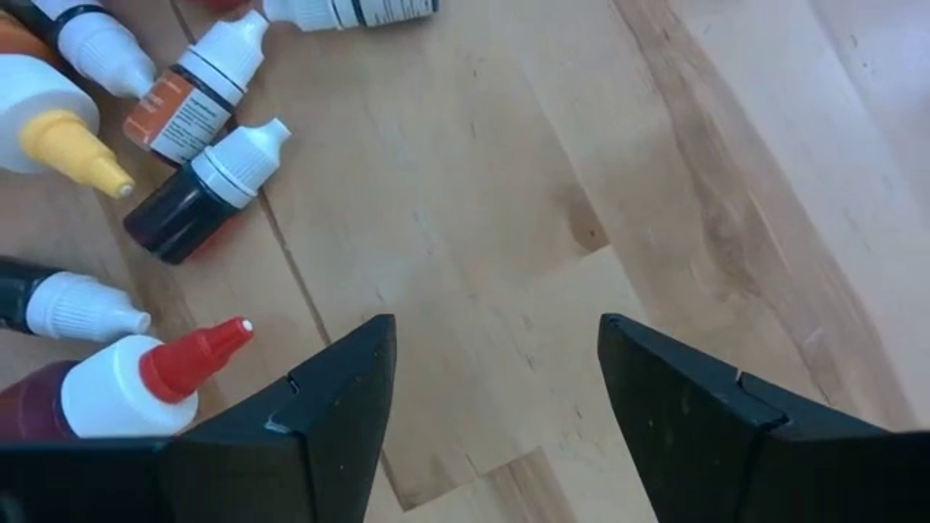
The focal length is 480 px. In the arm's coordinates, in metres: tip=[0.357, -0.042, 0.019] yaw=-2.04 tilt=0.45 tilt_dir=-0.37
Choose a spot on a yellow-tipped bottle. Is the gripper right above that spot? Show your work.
Yellow-tipped bottle: pixel (60, 143)
Where the gripper would land: (504, 333)
Gap right in the picture ~ -0.113 m
Gap up in the picture ~ 0.048 m
Picture right, in the arm's axes = (cos(yaw), sin(yaw)) = (cos(-2.04), sin(-2.04)) = (-0.452, -0.892)
Picture up, in the arm's axes = (-sin(yaw), cos(yaw)) = (0.892, -0.452)
Move = gap right * picture right + gap up * picture up = -0.113 * (-0.452, -0.892) + 0.048 * (0.892, -0.452) = (0.094, 0.079) m
New position = tip + move = (0.357, -0.042) + (0.094, 0.079) = (0.451, 0.037) m
Distance to move = sqrt(0.094**2 + 0.079**2) = 0.123 m
Lined up (within 0.02 m)? 0.123 >= 0.02, so no
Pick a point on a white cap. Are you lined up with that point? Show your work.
White cap: pixel (79, 310)
Where the gripper would land: (504, 333)
Gap right in the picture ~ -0.112 m
Gap up in the picture ~ 0.006 m
Picture right, in the arm's axes = (cos(yaw), sin(yaw)) = (cos(-2.04), sin(-2.04)) = (-0.452, -0.892)
Picture up, in the arm's axes = (-sin(yaw), cos(yaw)) = (0.892, -0.452)
Move = gap right * picture right + gap up * picture up = -0.112 * (-0.452, -0.892) + 0.006 * (0.892, -0.452) = (0.056, 0.097) m
New position = tip + move = (0.357, -0.042) + (0.056, 0.097) = (0.413, 0.055) m
Distance to move = sqrt(0.056**2 + 0.097**2) = 0.112 m
Lined up (within 0.02 m)? 0.112 >= 0.02, so no
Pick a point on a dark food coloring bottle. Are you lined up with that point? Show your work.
Dark food coloring bottle: pixel (208, 191)
Where the gripper would land: (504, 333)
Gap right in the picture ~ -0.078 m
Gap up in the picture ~ 0.038 m
Picture right, in the arm's axes = (cos(yaw), sin(yaw)) = (cos(-2.04), sin(-2.04)) = (-0.452, -0.892)
Picture up, in the arm's axes = (-sin(yaw), cos(yaw)) = (0.892, -0.452)
Move = gap right * picture right + gap up * picture up = -0.078 * (-0.452, -0.892) + 0.038 * (0.892, -0.452) = (0.069, 0.052) m
New position = tip + move = (0.357, -0.042) + (0.069, 0.052) = (0.426, 0.010) m
Distance to move = sqrt(0.069**2 + 0.052**2) = 0.086 m
Lined up (within 0.02 m)? 0.086 >= 0.02, so no
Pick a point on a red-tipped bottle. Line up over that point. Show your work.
Red-tipped bottle: pixel (121, 394)
Where the gripper would land: (504, 333)
Gap right in the picture ~ -0.090 m
Gap up in the picture ~ -0.013 m
Picture right, in the arm's axes = (cos(yaw), sin(yaw)) = (cos(-2.04), sin(-2.04)) = (-0.452, -0.892)
Picture up, in the arm's axes = (-sin(yaw), cos(yaw)) = (0.892, -0.452)
Move = gap right * picture right + gap up * picture up = -0.090 * (-0.452, -0.892) + (-0.013) * (0.892, -0.452) = (0.029, 0.086) m
New position = tip + move = (0.357, -0.042) + (0.029, 0.086) = (0.386, 0.044) m
Distance to move = sqrt(0.029**2 + 0.086**2) = 0.091 m
Lined up before moving (within 0.02 m)? 0.091 >= 0.02, so no
